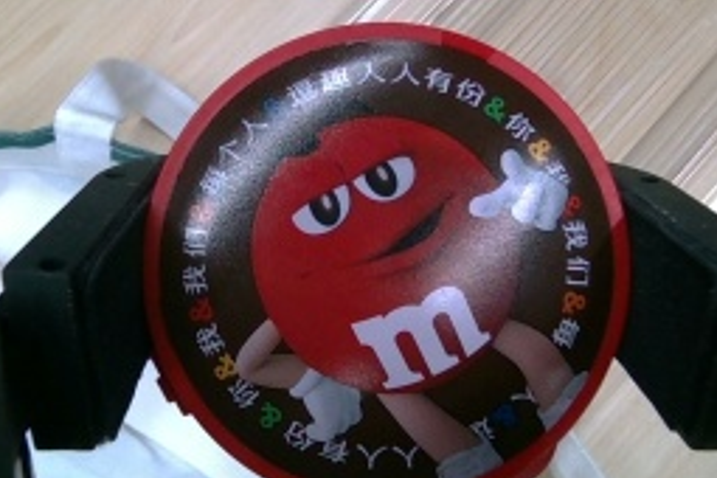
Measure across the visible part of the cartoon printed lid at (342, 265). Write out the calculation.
Real size ≈ 6.0 cm
Opposite edges: (147, 265), (628, 265)
Apparent size = 628 - 147 = 481 px
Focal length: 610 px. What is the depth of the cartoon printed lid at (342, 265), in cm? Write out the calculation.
Distance = focal length * real size / apparent size = 610 * 6.0 / 481 = 7.6 cm
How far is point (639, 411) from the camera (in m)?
0.288
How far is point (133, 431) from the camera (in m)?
0.289
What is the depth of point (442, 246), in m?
0.072
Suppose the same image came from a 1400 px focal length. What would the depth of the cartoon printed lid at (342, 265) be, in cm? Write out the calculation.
Distance = focal length * real size / apparent size = 1400 * 6.0 / 481 = 17.5 cm
